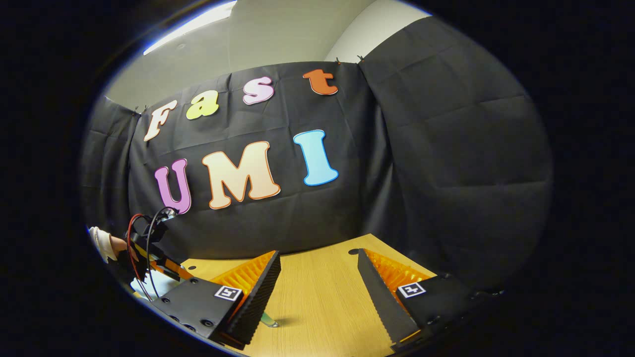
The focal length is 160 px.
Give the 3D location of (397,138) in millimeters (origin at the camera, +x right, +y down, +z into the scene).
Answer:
(451, -292, 780)

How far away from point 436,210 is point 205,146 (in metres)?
1.227

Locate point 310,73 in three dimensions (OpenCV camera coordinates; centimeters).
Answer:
(-4.2, -86.4, 84.2)

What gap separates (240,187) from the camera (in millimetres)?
683

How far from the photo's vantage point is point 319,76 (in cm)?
85.2

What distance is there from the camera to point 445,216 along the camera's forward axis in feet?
1.766

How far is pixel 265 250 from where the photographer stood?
2.295 feet

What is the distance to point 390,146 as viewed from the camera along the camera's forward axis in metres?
0.837

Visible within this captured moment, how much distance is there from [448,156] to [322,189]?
2.001ft

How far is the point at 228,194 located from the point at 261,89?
72.6 cm

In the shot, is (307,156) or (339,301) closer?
(339,301)

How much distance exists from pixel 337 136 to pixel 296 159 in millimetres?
254

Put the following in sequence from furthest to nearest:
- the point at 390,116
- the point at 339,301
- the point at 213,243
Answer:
the point at 390,116 → the point at 213,243 → the point at 339,301

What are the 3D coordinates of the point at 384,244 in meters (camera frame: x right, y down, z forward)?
(0.295, 0.300, 0.607)

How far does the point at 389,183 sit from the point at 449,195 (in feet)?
1.122

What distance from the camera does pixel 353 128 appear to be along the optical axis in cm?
79.6

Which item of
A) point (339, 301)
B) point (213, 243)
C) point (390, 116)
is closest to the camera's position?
point (339, 301)

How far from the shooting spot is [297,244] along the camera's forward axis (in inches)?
28.29

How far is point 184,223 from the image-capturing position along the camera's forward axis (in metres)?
0.625

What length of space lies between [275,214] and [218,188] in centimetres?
31.8

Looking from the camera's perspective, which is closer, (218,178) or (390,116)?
(218,178)

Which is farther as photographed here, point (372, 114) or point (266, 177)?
point (372, 114)

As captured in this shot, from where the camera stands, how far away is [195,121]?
675mm
